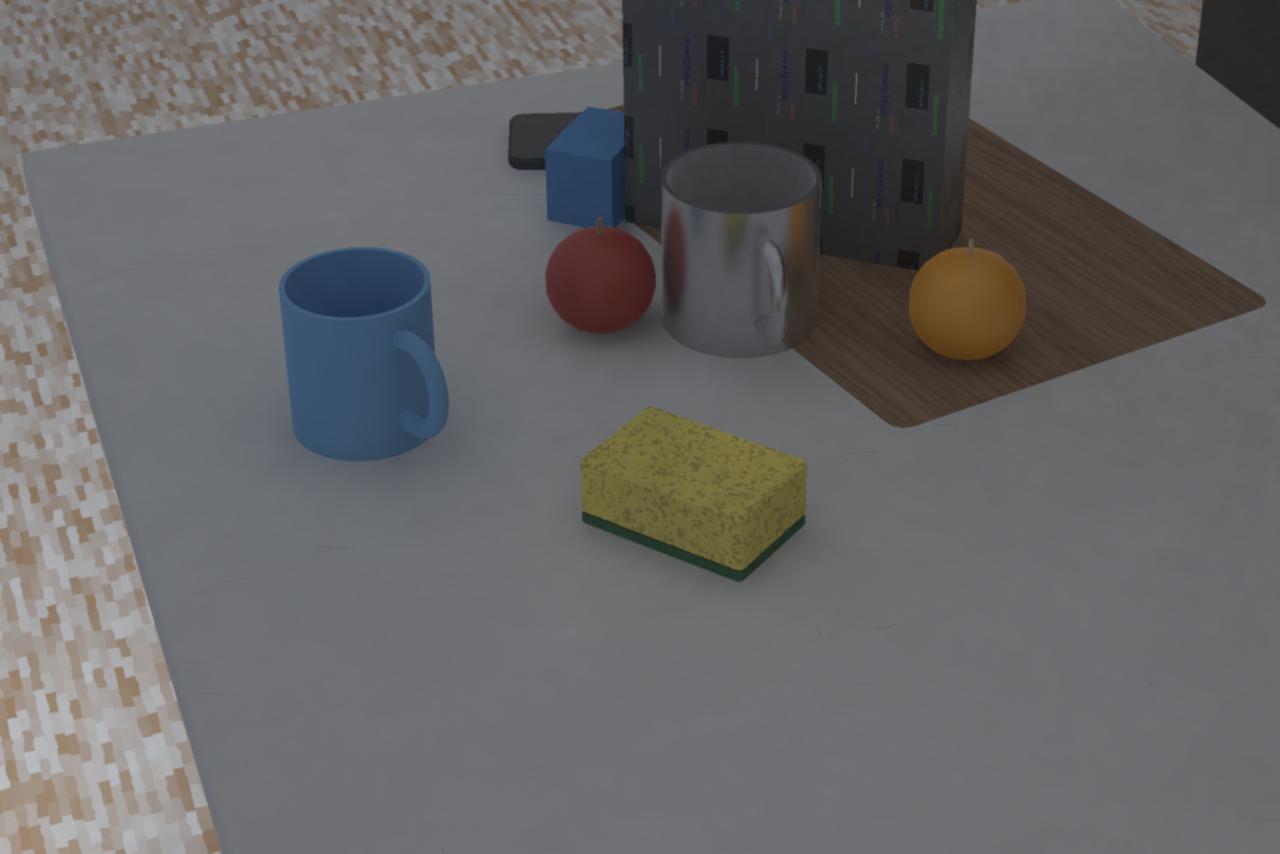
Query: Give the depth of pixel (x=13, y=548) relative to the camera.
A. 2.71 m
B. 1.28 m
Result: A. 2.71 m
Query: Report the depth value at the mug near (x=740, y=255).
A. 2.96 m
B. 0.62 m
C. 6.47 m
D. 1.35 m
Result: D. 1.35 m
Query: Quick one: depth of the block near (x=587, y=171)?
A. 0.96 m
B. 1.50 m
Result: B. 1.50 m
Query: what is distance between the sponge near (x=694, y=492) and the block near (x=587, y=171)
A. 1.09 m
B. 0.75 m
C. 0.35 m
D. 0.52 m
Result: C. 0.35 m
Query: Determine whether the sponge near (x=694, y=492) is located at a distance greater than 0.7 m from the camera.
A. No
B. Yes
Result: B. Yes
